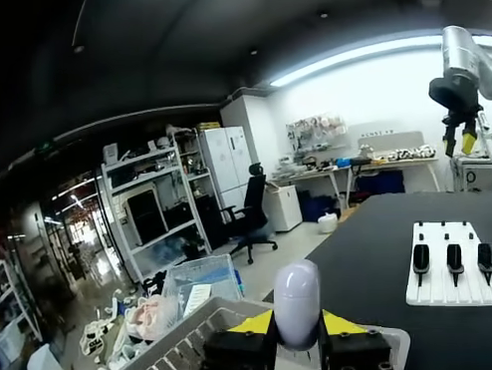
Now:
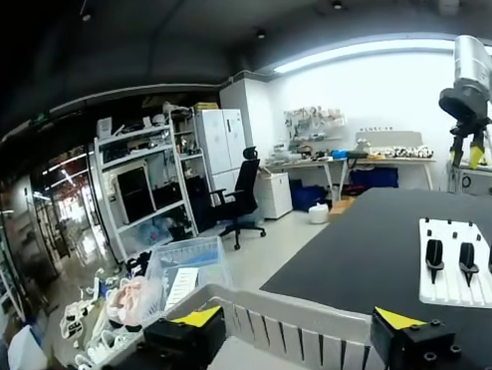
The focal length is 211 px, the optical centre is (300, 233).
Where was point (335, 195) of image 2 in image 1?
[342, 204]
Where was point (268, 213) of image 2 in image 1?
[279, 226]
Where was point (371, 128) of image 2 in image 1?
[372, 133]
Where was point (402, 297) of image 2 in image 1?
[390, 300]
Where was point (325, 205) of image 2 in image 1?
[333, 214]
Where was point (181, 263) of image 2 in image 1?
[195, 281]
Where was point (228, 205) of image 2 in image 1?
[239, 222]
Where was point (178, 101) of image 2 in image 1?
[180, 123]
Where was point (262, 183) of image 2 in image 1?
[270, 197]
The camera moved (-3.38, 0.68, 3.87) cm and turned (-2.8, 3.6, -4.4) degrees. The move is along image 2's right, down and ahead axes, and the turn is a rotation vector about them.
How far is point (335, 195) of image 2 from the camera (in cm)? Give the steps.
In image 1: (342, 204)
Lens distortion: small
With the camera's turn undone = (342, 204) rotated by (2.8, -3.6, 4.4) degrees = (331, 197)
Disparity in x = 331 - 335 = -4 px, too small to triangulate
Depth by eye ~ 304.4 cm
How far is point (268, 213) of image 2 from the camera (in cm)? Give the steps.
In image 1: (279, 226)
Lens distortion: small
With the camera's turn undone = (279, 226) rotated by (2.8, -3.6, 4.4) degrees = (266, 213)
Disparity in x = 266 - 268 = -2 px, too small to triangulate
Depth by eye ~ 303.3 cm
